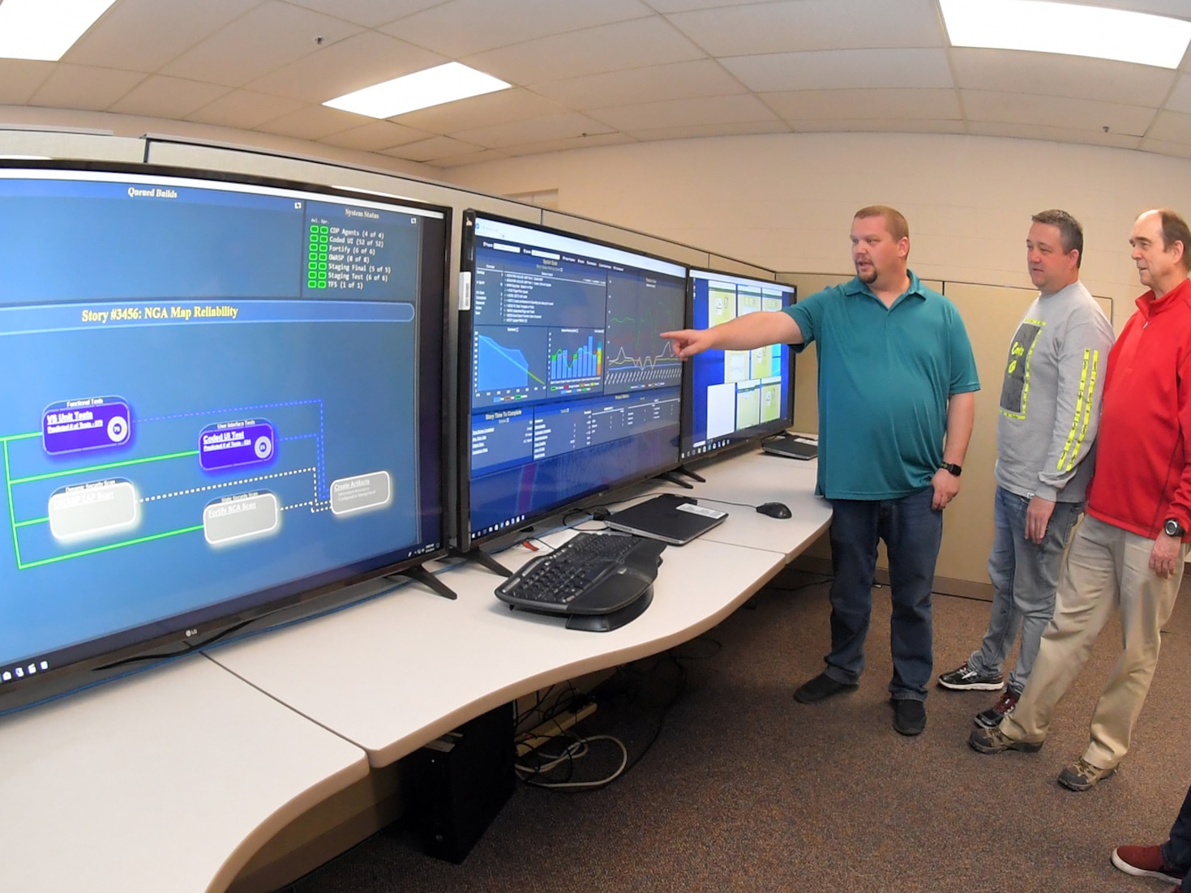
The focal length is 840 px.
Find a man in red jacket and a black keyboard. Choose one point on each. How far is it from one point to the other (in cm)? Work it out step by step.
Man in red jacket: at (1133, 502), depth ≈ 262.6 cm
Black keyboard: at (588, 579), depth ≈ 201.0 cm
Gap in the image plane ≈ 170.6 cm
Depth gap = 262.6 − 201.0 = 61.6 cm
Distance = √(gap in the image plane² + depth gap²) = √(170.6² + 61.6²) = 181.4 cm
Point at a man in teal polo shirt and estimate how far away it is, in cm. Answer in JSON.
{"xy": [878, 445], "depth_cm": 286.0}
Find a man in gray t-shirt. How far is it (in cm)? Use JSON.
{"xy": [1042, 458], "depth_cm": 310.8}
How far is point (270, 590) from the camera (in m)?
1.734
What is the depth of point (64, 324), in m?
1.447
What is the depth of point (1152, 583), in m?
2.610
